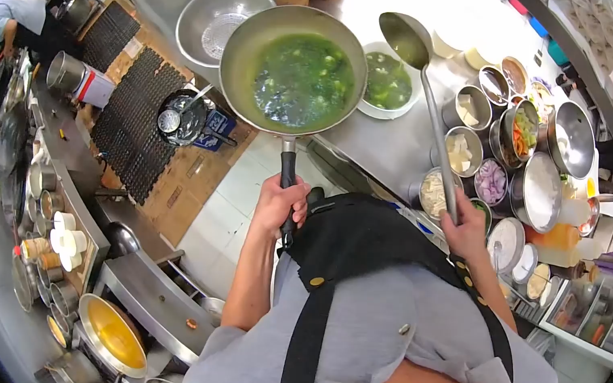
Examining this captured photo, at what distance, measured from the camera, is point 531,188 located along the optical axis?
45.8cm

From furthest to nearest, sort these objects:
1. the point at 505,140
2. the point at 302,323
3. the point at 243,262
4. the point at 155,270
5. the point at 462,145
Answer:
1. the point at 155,270
2. the point at 462,145
3. the point at 505,140
4. the point at 243,262
5. the point at 302,323

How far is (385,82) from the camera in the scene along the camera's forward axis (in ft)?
1.793

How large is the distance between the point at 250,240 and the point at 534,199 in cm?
69.2

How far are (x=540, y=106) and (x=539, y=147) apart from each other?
0.198 metres

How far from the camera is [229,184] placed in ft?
4.633

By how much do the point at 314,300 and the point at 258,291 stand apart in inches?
6.89

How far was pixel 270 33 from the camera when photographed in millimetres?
458

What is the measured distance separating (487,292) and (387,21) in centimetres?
50.4

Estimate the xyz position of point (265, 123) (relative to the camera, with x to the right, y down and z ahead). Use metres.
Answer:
(-0.080, -0.129, 0.466)

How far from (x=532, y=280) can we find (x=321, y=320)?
751 millimetres

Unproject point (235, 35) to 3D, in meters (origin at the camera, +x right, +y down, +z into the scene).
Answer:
(-0.146, -0.295, 0.401)

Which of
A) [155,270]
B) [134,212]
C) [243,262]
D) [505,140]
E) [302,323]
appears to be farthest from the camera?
[134,212]

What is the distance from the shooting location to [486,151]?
506 mm

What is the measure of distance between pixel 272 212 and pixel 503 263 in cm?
62.9

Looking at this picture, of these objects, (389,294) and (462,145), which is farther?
(462,145)

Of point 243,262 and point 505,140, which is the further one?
point 505,140

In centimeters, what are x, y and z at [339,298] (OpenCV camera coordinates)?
(3.0, 10.6, 22.9)

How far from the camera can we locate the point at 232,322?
37.2 cm

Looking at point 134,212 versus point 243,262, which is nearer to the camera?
point 243,262

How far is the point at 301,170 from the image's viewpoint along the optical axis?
4.671 ft

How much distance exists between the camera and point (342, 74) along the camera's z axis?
48.6 centimetres

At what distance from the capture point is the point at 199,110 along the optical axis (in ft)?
3.454
